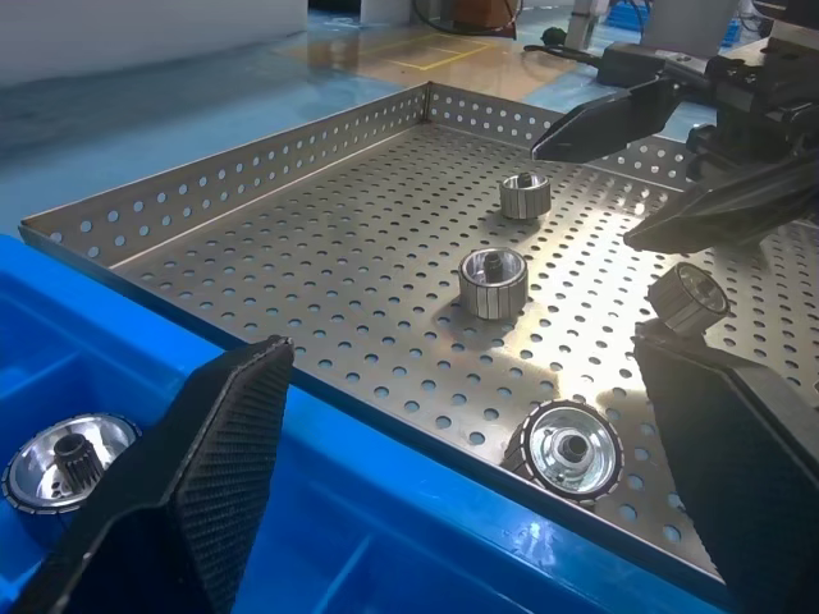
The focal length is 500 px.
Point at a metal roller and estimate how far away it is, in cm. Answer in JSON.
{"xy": [493, 274], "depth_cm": 26.2}
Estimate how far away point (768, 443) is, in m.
0.067
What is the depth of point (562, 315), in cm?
27.1
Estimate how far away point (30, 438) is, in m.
0.152
